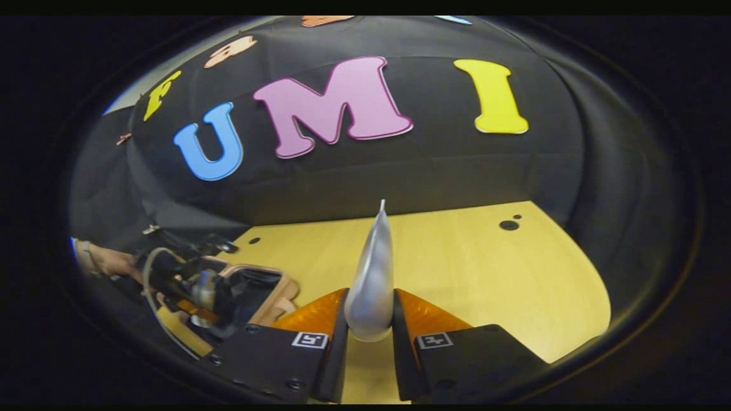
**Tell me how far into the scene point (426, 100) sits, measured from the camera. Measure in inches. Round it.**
15

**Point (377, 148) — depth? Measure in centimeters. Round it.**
49

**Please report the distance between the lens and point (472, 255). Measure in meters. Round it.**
0.37

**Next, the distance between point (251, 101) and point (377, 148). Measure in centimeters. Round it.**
44

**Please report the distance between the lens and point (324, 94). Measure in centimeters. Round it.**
40

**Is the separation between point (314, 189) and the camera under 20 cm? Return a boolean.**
false

